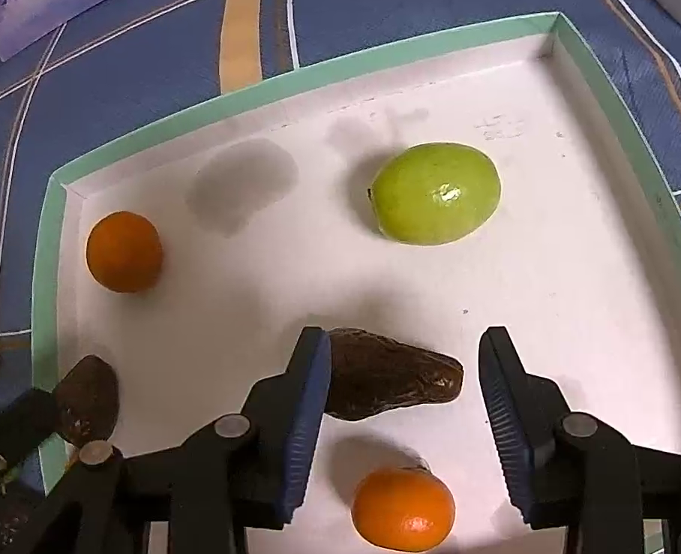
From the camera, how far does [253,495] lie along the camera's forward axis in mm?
72

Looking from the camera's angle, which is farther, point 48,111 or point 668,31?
point 48,111

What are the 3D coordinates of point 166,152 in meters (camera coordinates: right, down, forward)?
(-0.095, -0.064, 0.229)

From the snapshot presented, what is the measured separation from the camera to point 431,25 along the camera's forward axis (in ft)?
0.72

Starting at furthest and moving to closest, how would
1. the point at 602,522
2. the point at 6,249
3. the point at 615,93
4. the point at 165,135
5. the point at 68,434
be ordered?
the point at 6,249 → the point at 165,135 → the point at 68,434 → the point at 615,93 → the point at 602,522

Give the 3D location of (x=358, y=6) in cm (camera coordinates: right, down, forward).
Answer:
(0.7, -15.5, 23.4)

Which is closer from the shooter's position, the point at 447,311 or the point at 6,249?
the point at 447,311

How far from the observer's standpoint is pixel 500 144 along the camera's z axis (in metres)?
0.19

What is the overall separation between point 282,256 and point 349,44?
12.0 cm

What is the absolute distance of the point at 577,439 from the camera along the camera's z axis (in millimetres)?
70

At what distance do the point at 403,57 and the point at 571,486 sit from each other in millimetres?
190

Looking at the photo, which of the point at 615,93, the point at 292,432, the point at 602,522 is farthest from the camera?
the point at 615,93

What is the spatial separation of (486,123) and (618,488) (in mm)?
178

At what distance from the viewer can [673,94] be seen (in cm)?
17.3

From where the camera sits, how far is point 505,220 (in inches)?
7.20

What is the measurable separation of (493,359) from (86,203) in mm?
244

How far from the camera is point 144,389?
203 millimetres

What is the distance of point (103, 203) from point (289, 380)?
202mm

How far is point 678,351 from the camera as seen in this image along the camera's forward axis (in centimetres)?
14.8

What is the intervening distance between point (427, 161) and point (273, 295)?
87mm

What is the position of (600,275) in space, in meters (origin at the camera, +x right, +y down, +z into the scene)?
(0.105, 0.001, 0.166)

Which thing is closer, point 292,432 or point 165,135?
point 292,432

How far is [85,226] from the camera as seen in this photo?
0.24m
